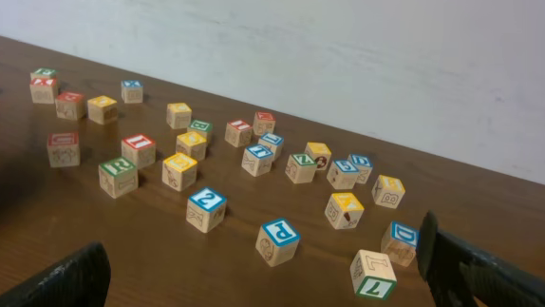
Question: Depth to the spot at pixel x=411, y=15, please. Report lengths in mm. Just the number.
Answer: 504

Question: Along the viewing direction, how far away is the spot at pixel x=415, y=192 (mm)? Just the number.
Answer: 478

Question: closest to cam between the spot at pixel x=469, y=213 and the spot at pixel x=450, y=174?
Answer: spot at pixel x=469, y=213

